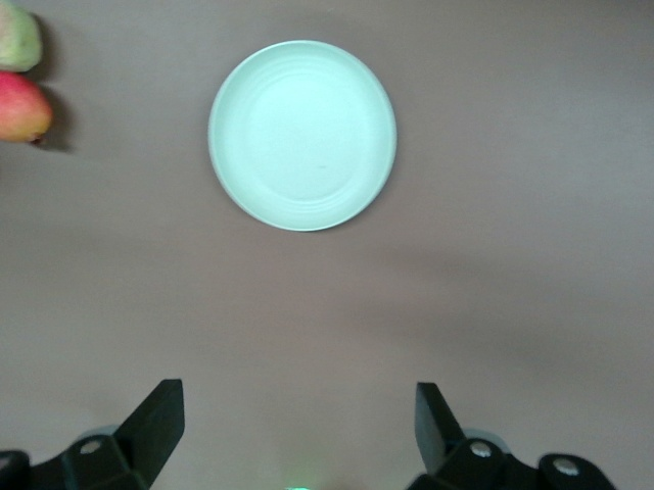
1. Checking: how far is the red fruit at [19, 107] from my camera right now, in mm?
approx. 455 millimetres
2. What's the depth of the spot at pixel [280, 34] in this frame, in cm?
approx. 48.0 centimetres
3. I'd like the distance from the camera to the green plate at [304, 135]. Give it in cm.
approx. 50.3 centimetres
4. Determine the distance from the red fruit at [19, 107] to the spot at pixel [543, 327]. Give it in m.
approx. 0.728 metres
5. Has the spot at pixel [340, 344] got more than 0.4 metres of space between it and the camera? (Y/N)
Y
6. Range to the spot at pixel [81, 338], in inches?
approx. 23.4 inches
